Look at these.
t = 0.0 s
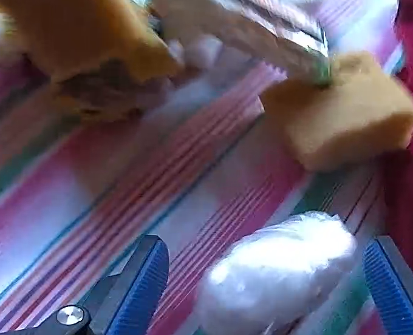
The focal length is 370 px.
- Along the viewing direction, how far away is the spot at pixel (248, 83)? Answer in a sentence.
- It's roughly 0.23 m from the lens.
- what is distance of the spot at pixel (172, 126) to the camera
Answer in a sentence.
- The camera is 0.21 m from the spot at pixel (172, 126).
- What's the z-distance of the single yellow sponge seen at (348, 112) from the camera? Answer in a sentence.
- The single yellow sponge seen at (348, 112) sits about 0.17 m away.
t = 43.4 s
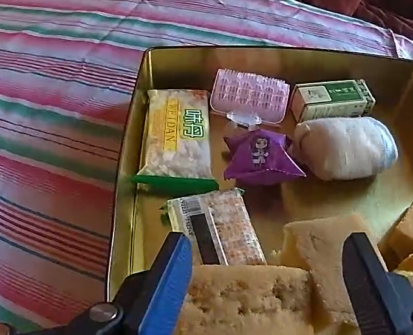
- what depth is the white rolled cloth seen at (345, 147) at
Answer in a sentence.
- It's roughly 0.26 m from the lens.
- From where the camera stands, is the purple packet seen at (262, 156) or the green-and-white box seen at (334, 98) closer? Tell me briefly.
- the purple packet
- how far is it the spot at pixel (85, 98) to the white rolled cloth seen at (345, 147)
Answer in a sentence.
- It's about 0.24 m.
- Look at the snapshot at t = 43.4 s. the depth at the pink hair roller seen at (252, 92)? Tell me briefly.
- Roughly 0.31 m.
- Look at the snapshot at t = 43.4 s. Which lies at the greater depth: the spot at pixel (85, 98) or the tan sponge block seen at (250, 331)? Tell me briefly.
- The spot at pixel (85, 98).
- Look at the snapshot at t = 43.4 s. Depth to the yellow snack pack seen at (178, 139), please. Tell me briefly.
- Estimated at 0.29 m.
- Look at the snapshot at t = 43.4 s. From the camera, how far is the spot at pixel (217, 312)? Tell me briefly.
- Around 0.16 m.
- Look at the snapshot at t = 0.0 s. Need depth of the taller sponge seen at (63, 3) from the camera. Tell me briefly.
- Approximately 0.15 m.
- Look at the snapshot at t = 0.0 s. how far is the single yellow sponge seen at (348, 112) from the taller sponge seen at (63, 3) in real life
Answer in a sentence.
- It's about 0.14 m.
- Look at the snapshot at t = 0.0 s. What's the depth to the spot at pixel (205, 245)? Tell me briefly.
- 0.17 m.
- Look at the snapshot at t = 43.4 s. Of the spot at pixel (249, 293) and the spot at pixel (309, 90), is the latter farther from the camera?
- Yep
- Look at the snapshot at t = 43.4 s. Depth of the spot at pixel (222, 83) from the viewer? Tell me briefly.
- Approximately 0.31 m.
